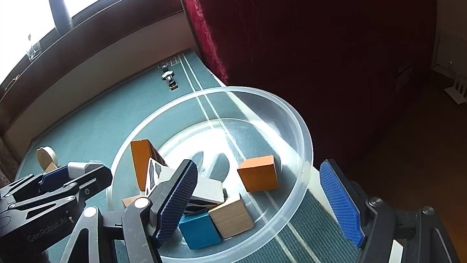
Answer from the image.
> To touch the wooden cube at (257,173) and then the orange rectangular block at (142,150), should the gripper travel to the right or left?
left
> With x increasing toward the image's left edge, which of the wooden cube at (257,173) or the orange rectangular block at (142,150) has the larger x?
the orange rectangular block
